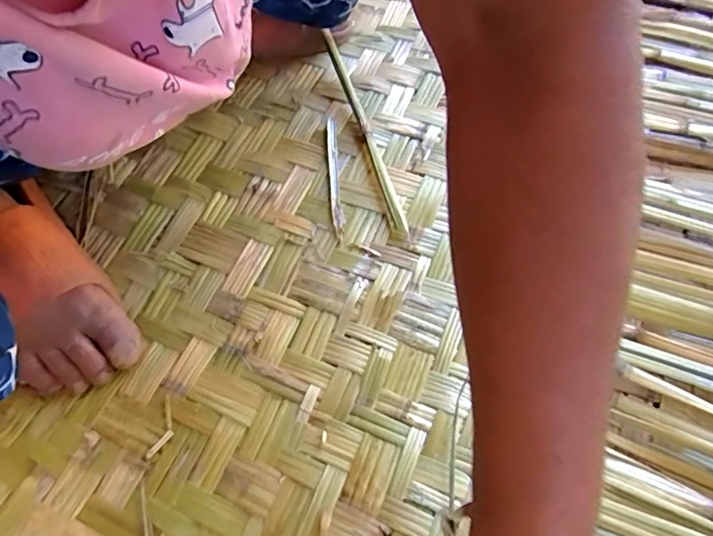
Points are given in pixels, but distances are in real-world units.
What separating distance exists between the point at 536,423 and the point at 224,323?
267 millimetres

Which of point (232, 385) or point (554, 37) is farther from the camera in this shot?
point (232, 385)

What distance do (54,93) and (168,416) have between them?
23.3 cm

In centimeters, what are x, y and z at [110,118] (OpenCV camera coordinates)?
(-11.2, -6.8, 22.7)

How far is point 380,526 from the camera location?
30.3 cm

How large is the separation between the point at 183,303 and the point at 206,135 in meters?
0.177

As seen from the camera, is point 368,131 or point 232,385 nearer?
point 232,385

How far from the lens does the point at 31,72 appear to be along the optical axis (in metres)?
0.182

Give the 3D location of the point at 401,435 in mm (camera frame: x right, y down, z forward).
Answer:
(30, 112, 335)

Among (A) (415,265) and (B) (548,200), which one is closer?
(B) (548,200)

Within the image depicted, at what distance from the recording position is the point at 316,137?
1.565 feet

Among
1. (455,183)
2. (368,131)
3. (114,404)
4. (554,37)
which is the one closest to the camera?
(554,37)

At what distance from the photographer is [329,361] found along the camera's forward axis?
36.7 cm

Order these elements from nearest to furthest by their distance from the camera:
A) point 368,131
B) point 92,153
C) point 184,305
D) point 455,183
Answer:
point 455,183
point 92,153
point 184,305
point 368,131

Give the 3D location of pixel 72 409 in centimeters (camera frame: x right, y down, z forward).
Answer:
(-20.5, 10.2, 35.7)

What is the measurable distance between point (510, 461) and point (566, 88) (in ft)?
0.429

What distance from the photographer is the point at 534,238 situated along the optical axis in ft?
0.580

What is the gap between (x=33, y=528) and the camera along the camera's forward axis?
1.043 feet

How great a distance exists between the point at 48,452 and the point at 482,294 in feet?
1.058

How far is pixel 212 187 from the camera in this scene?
0.450 meters

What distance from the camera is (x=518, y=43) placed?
0.162 meters

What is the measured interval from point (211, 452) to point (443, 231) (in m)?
0.244

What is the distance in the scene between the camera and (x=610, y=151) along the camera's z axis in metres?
0.171
